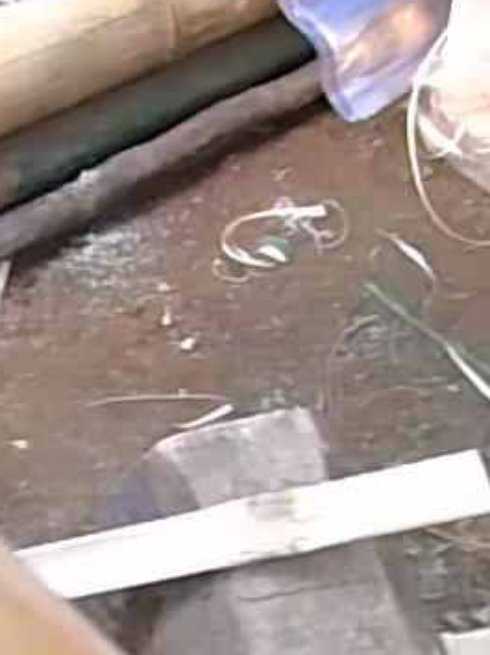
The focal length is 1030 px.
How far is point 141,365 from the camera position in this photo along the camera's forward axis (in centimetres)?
69.5

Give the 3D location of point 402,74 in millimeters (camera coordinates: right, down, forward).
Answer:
(120, -192, 775)

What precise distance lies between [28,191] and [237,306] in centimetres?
17.5

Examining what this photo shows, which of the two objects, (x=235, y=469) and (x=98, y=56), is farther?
(x=98, y=56)

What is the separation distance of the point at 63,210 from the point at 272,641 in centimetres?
36.5

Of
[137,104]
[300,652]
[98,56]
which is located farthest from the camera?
[137,104]

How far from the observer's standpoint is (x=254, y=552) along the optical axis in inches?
18.45

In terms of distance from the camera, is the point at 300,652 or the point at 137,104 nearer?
the point at 300,652

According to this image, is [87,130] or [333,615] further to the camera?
[87,130]

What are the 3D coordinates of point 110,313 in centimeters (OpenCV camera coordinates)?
(-9.4, -1.0, 72.0)

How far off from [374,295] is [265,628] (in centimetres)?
31.8

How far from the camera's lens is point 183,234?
30.18 inches

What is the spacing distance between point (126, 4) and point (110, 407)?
11.04 inches

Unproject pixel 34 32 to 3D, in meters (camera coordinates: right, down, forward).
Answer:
(-0.144, -0.201, 0.681)

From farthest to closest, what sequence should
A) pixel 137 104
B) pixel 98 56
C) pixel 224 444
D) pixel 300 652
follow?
pixel 137 104
pixel 98 56
pixel 224 444
pixel 300 652

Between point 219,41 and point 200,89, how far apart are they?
4.2cm

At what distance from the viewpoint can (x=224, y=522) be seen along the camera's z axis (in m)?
0.476

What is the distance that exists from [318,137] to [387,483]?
1.429ft

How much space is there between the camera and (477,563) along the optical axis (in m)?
0.621

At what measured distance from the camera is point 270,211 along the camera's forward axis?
77.5 cm

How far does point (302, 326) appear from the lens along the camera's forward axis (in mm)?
716

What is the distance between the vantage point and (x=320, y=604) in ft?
1.546

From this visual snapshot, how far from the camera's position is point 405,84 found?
2.562 ft
